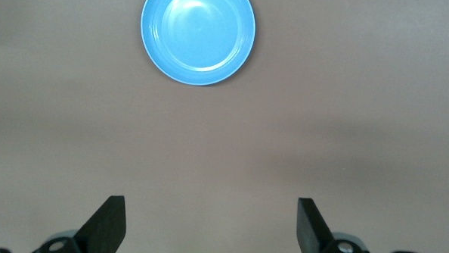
Could you tell me the side and height adjustment to line the gripper up with the light-blue plate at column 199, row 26?
Answer:
left 4.6 cm, up 14.1 cm
What's the approach-axis offset to the light-blue plate from the fingertips?
Answer:
37.8 cm
